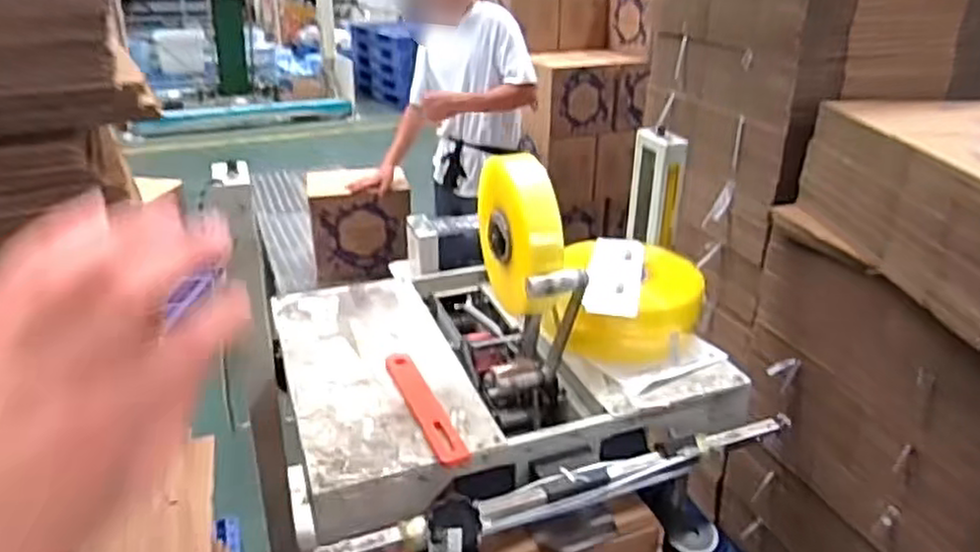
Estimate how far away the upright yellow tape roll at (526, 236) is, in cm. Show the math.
Edges: (510, 154), (531, 312)
True span ≈ 22.9 cm
Span in the image = √((531 - 510)² + (312 - 154)²) = 159 px
Focal length ≈ 710 px
Depth = focal length × true span / span in the image = 710 × 22.9 / 159 = 102.3 cm
